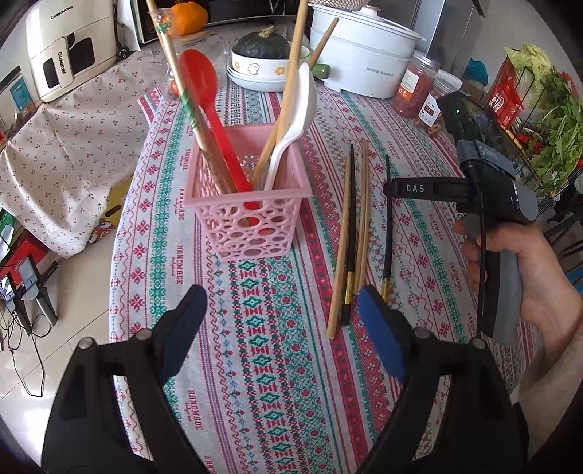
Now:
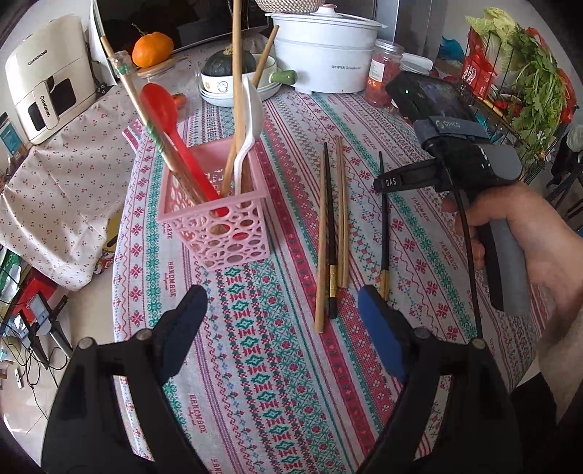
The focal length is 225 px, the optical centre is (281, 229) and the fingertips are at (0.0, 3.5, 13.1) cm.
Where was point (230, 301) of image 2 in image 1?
[242, 296]
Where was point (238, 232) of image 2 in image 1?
[266, 227]
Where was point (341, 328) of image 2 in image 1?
[351, 335]
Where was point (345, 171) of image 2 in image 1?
[369, 177]
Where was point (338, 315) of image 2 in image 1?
[350, 322]
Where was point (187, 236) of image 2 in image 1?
[210, 223]
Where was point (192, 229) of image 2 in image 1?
[218, 218]
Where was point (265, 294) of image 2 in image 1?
[279, 292]
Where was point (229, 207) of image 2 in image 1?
[265, 201]
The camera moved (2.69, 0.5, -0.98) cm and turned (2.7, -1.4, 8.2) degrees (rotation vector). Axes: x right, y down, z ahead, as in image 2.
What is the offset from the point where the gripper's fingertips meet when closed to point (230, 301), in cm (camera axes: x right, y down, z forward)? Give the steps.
In image 1: (242, 296)
Lens distortion: small
With the camera's turn undone = (242, 296) rotated by (-2.7, 1.4, -8.2) degrees = (258, 312)
Disparity in x = 258 - 230 = 28 px
Pixels from centre = 258 - 281 = -23 px
Depth = (focal length × move right - pixels from centre × move ahead) / disparity = (225 × 2.69 - (-23) × (-0.98)) / 28 = (605.25 - 22.54) / 28 = 582.71 / 28 = 20.8 cm
Right of the camera ≈ -5.0 cm
Down from the camera ≈ 7.0 cm
From the fingertips = (right, down, depth) - fingertips = (-5.0, 7.0, 20.8) - (0.0, 3.5, 13.1) = (-5.0, 3.5, 7.7) cm
Would the fingertips close on that exact spot? no
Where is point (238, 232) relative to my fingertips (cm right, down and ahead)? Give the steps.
In image 1: (266, 227)
Lens distortion: small
With the camera's turn undone = (266, 227) rotated by (-2.7, 1.4, -8.2) degrees = (272, 239)
Disparity in x = 272 - 238 = 34 px
Pixels from centre = 272 - 281 = -9 px
Depth = (focal length × move right - pixels from centre × move ahead) / disparity = (225 × 2.69 - (-9) × (-0.98)) / 34 = (605.25 - 8.82) / 34 = 596.43 / 34 = 17.5 cm
Right of the camera = (x - centre x) × depth / focal length = (238 - 281) × 17.5 / 225 = -3.3 cm
Down from the camera = (y - centre y) × depth / focal length = (232 - 229) × 17.5 / 225 = 0.2 cm
From the fingertips = (right, down, depth) - fingertips = (-3.3, 0.2, 17.5) - (0.0, 3.5, 13.1) = (-3.3, -3.3, 4.4) cm
Would the fingertips close on that exact spot? no
